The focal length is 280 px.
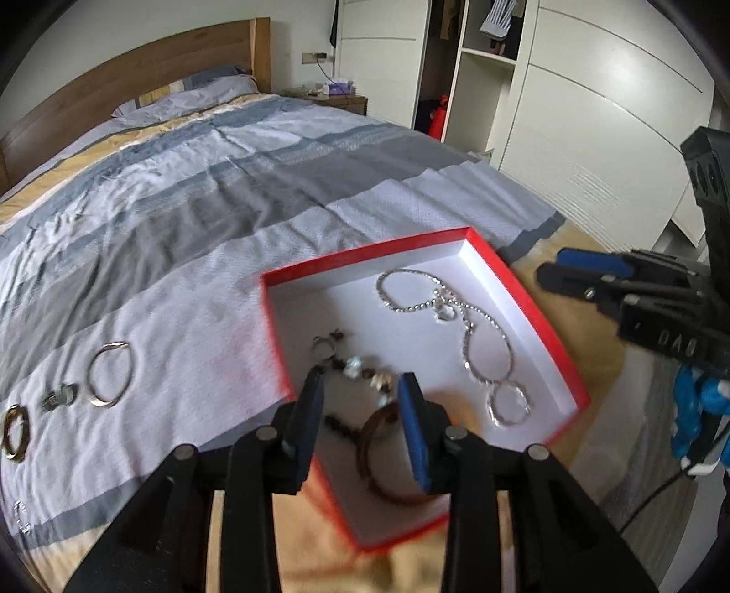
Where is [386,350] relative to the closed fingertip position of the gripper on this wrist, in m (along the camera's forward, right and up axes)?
(0.085, 0.020, 0.001)

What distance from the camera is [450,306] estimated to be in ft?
0.80

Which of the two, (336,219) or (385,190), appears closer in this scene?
(336,219)

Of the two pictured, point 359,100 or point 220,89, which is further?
point 359,100

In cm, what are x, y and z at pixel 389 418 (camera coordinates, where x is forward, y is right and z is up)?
(18.3, 1.9, -7.8)

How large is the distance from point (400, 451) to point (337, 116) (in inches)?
30.78

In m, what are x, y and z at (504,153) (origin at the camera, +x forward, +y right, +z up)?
(0.951, 0.610, 0.654)

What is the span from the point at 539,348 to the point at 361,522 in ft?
0.65

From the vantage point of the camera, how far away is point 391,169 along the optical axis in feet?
1.32

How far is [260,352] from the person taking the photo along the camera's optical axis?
0.20 m

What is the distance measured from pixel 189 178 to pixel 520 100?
3.796 ft

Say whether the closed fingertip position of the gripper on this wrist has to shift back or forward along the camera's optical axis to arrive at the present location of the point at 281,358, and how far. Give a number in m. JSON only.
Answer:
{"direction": "forward", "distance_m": 0.038}

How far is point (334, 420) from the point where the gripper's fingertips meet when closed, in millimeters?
66

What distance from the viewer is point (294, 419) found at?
0.09 meters

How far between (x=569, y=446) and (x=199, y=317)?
34.1 centimetres

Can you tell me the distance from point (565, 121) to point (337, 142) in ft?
2.91

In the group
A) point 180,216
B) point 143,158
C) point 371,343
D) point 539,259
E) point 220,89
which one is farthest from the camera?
point 220,89

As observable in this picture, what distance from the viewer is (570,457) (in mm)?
158

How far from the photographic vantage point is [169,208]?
328 millimetres

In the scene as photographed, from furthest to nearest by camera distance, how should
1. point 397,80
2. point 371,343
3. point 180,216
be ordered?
point 397,80 → point 180,216 → point 371,343

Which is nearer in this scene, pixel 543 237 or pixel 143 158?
pixel 543 237

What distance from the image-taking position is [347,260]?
23.1 centimetres

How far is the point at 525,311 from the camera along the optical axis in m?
0.22

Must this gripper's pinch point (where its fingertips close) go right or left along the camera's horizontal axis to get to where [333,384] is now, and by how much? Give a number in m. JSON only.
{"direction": "left", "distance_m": 0.020}

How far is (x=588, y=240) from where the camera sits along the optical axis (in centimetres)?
35.7

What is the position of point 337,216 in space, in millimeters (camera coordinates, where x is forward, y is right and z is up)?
(320, -28, 107)

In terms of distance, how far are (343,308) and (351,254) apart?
46 mm
